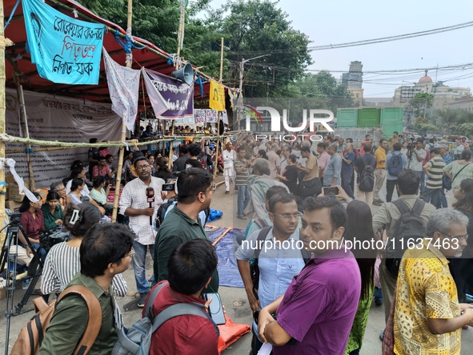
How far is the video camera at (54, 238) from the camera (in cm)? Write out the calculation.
Edges: (41, 246), (67, 231)
Actual size ≈ 25.9 cm
Size in pixels = √((67 − 41)² + (246 − 231)²) = 30 px
Focal length ≈ 340 px
Distance from the camera = focal length × actual size ÷ size in pixels = 340 × 25.9 ÷ 30 = 293.5 cm
